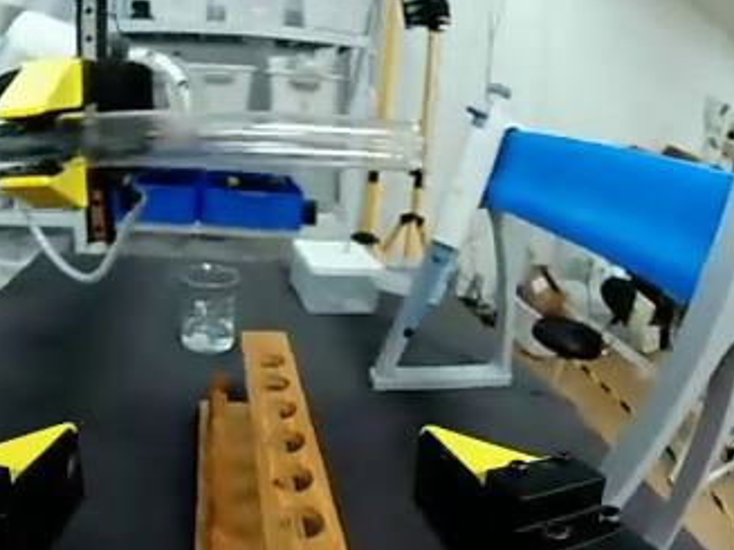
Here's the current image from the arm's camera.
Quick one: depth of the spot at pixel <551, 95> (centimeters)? It's 272.0 centimeters away.
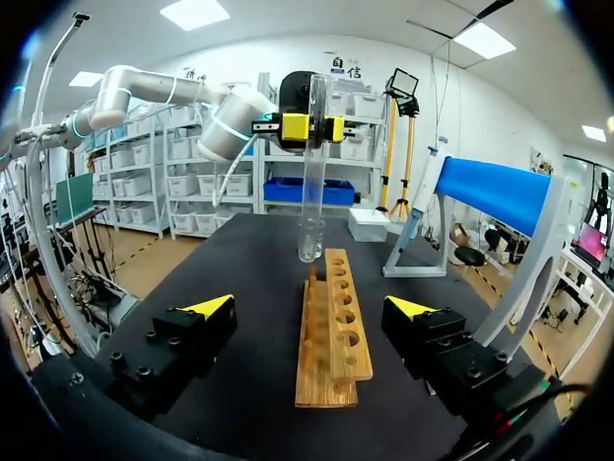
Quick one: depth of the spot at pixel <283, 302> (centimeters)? It's 34.4 centimeters away.
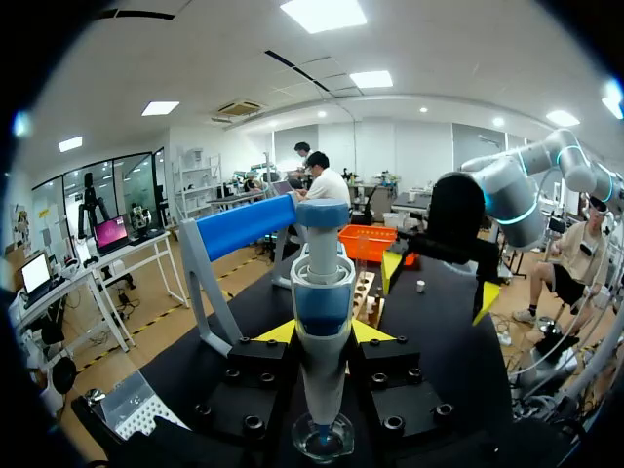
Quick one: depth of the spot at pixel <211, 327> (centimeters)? It's 41.4 centimeters away.
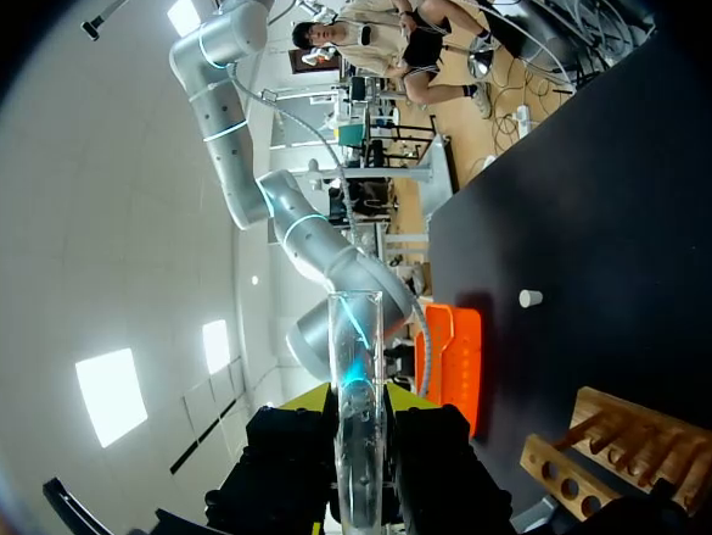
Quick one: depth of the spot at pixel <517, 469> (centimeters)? It's 24.0 centimeters away.
